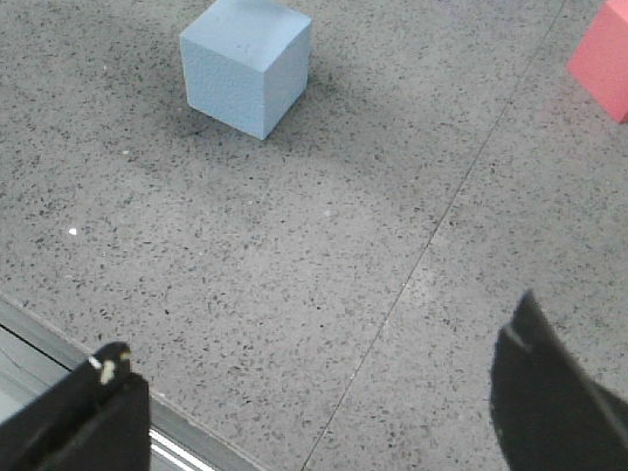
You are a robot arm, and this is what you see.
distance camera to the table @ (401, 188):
36.7 centimeters
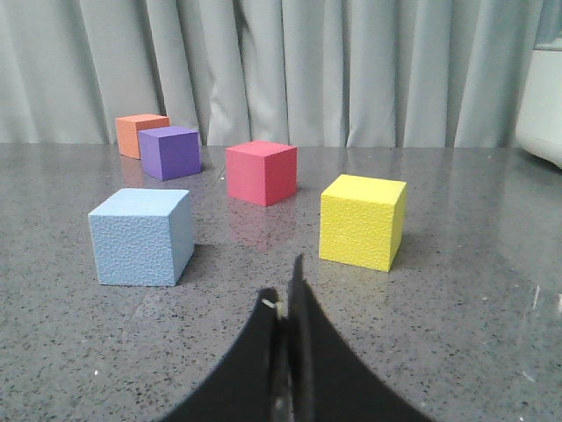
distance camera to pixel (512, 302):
31.1 centimeters
